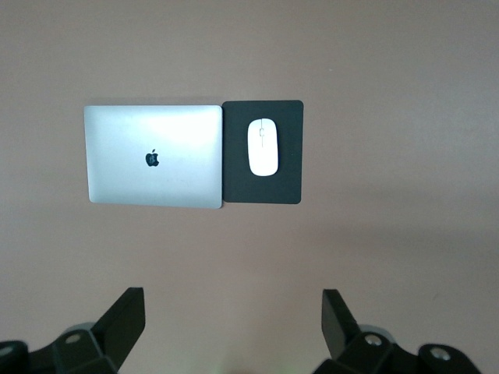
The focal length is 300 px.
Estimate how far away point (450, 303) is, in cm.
61.2
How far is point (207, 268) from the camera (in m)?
0.67
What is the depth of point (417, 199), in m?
0.59
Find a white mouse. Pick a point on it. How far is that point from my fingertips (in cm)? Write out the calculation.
Where the fingertips would meet: pixel (232, 304), depth ≈ 16.4 cm
White mouse: pixel (262, 132), depth ≈ 59.6 cm
Forward = object depth - fingertip depth = 59.6 - 16.4 = 43.2 cm
Right of the fingertips ≈ 3.1 cm
Down from the fingertips ≈ -17.7 cm
Straight-line distance = √(forward² + right² + down²) = √(43.2² + 3.1² + (-17.7)²) = 46.8 cm
